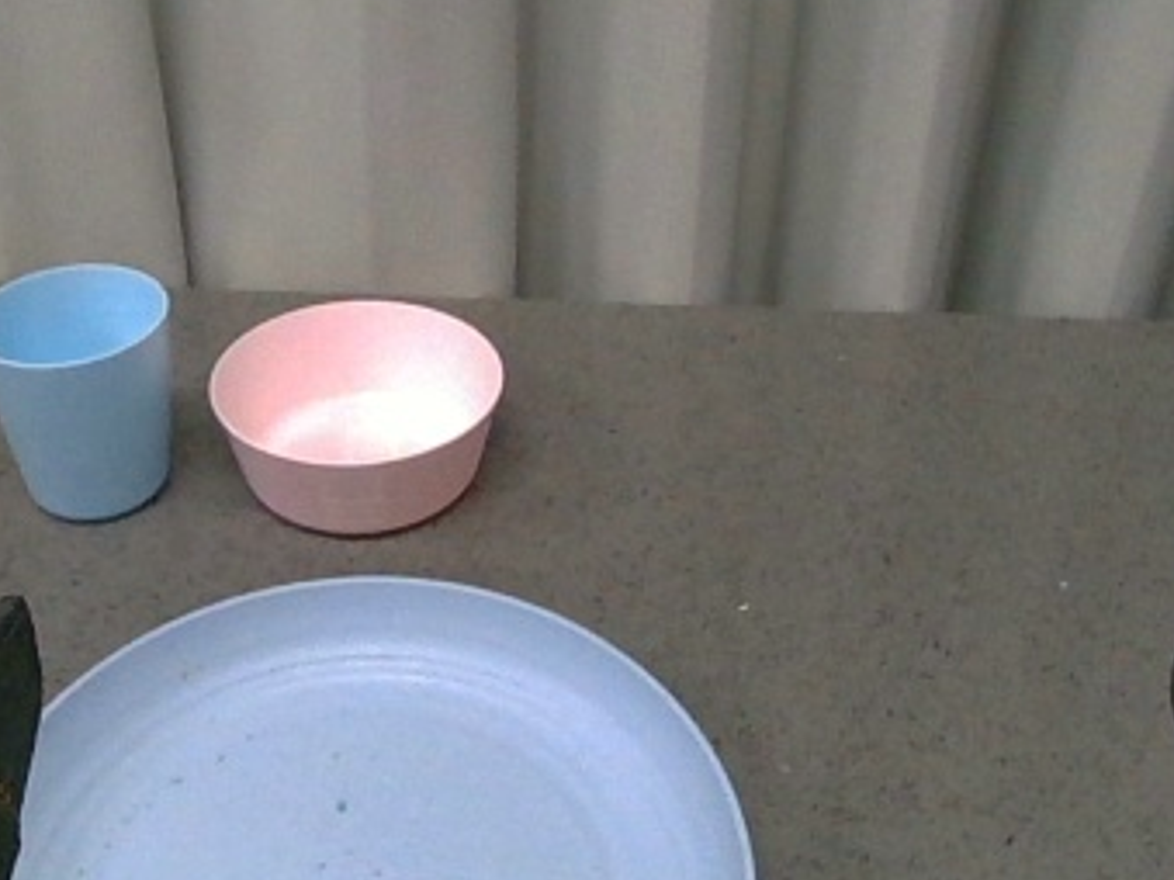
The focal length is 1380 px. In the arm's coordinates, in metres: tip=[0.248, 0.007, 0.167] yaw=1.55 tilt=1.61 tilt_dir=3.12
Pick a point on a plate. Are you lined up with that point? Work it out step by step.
Plate: at (361, 878)
Going straight down, the gripper lands: below the image
Gap right in the image ≈ -0.046 m
Gap up in the image ≈ 0.201 m
Image right, in the arm's axes = (cos(yaw), sin(yaw)) = (cos(1.55), sin(1.55)) = (0.021, 1.000)
Image up, in the arm's axes = (-sin(yaw), cos(yaw)) = (-1.000, 0.021)
Move = gap right × image right + gap up × image up = -0.046 × (0.021, 1.000) + 0.201 × (-1.000, 0.021) = (-0.202, -0.042) m
Goal = tip + move = (0.248, 0.007) + (-0.202, -0.042) = (0.046, -0.035) m
Distance to move = √((-0.202)² + (-0.042)²) = 0.206 m
Lined up (within 0.02 m)? 0.206 ≥ 0.02, so no
